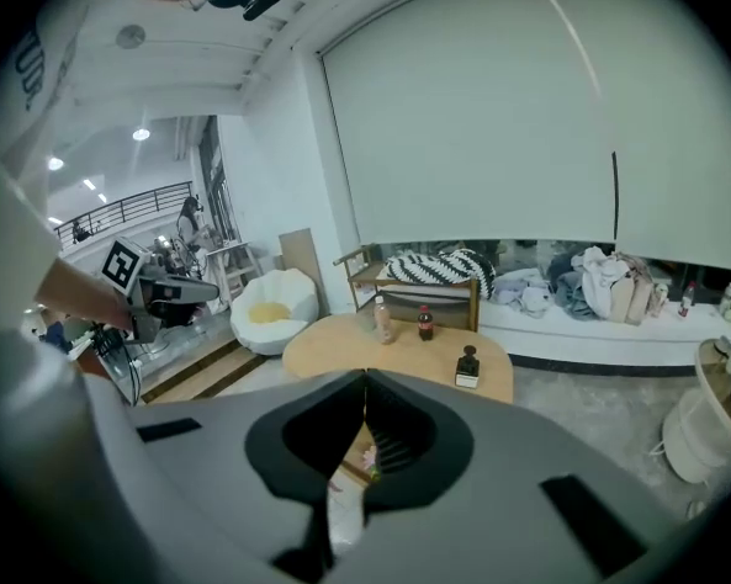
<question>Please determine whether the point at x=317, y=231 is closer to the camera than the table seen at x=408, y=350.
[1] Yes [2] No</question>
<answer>[2]</answer>
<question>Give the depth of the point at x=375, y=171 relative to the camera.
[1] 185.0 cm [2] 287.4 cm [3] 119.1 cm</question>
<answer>[3]</answer>
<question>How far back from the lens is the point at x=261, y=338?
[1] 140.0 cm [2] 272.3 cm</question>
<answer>[1]</answer>
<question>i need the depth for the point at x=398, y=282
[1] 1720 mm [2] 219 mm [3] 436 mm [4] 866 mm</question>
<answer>[4]</answer>
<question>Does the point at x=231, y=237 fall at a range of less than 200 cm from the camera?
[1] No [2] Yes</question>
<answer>[1]</answer>
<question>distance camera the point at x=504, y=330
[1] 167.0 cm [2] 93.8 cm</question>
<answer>[2]</answer>
